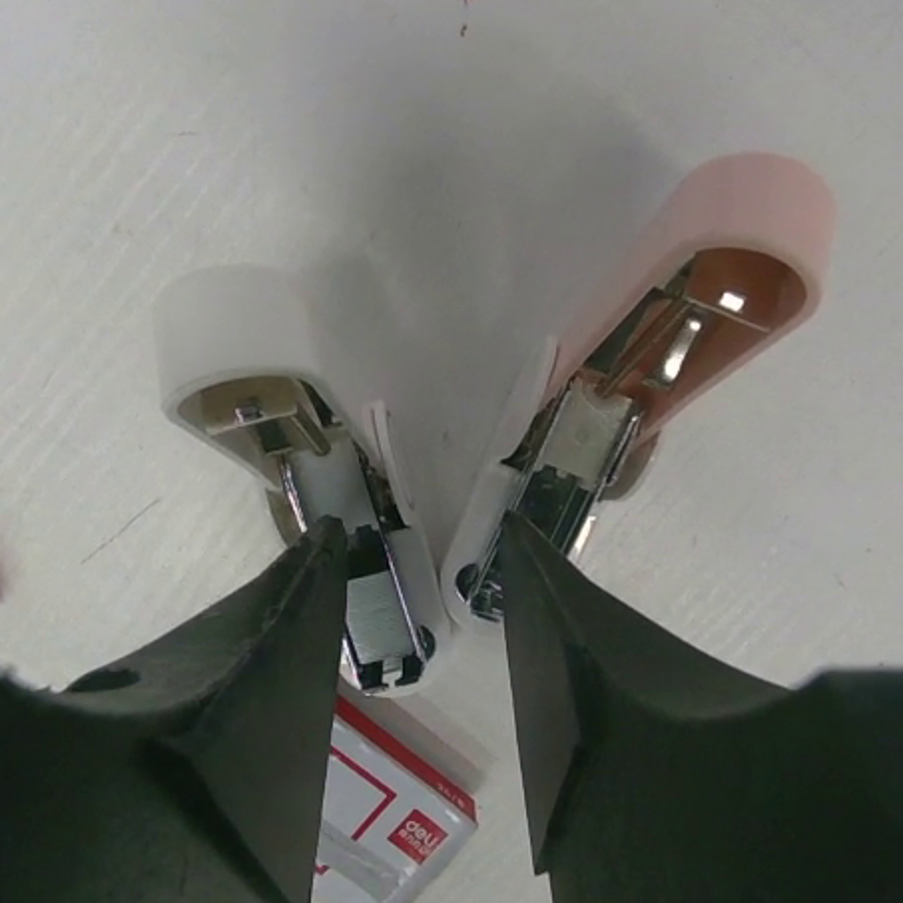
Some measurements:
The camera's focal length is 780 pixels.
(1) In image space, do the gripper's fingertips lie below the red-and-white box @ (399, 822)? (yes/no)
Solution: No.
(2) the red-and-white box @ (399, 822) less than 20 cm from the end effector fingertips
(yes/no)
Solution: Yes.
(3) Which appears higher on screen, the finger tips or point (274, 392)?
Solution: Point (274, 392).
